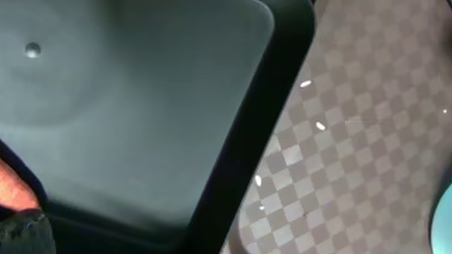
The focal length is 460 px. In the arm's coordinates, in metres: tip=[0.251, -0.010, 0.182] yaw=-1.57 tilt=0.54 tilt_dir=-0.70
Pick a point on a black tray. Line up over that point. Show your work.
Black tray: at (104, 39)
Going straight down, the gripper lands at: (145, 109)
Offset right in the picture ≈ -0.023 m
Offset up in the picture ≈ 0.041 m
Picture right, in the arm's axes = (cos(yaw), sin(yaw)) = (cos(-1.57), sin(-1.57)) = (0.001, -1.000)
Picture up, in the arm's axes = (-sin(yaw), cos(yaw)) = (1.000, 0.001)
Move = offset right × picture right + offset up × picture up = -0.023 × (0.001, -1.000) + 0.041 × (1.000, 0.001) = (0.041, 0.023) m
Goal = tip + move = (0.251, -0.010) + (0.041, 0.023) = (0.292, 0.013) m
Distance to move = √(0.041² + 0.023²) = 0.047 m
Lined up already (within 0.02 m)? 0.047 ≥ 0.02, so no
